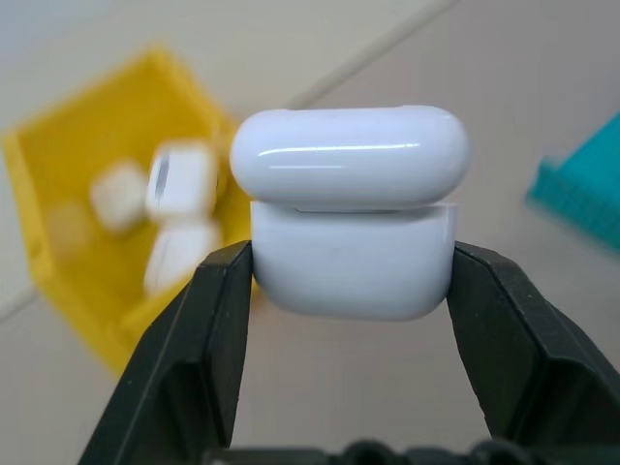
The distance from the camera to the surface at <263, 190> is 83 mm.
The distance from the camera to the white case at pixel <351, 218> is 87 mm.
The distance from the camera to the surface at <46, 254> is 175 mm.
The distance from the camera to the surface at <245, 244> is 95 mm.
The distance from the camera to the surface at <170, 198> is 219 mm.
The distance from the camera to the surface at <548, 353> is 59 mm.
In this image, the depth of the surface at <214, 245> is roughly 223 mm.
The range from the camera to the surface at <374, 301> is 88 mm.
